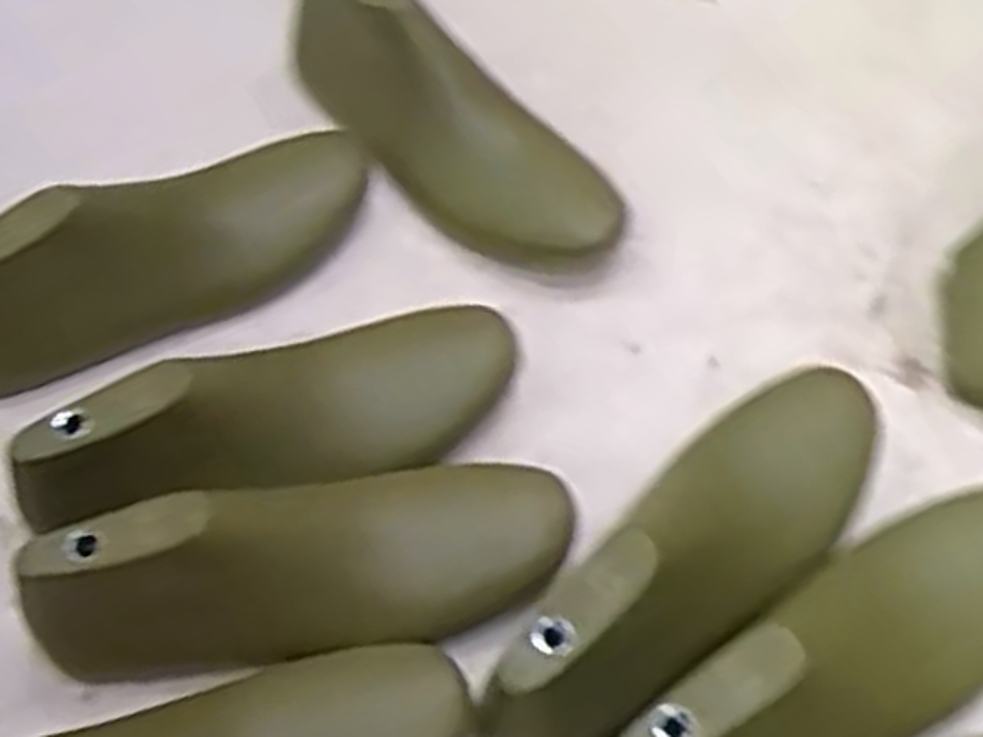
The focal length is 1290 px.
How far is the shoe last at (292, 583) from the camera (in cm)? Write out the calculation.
Edge pixels: (20, 601), (572, 537)
Actual size ≈ 24.9 cm
Apparent size = √((572 - 20)² + (601 - 537)²) = 556 px
Distance from the camera = focal length · actual size / apparent size = 1290 · 24.9 / 556 = 57.8 cm
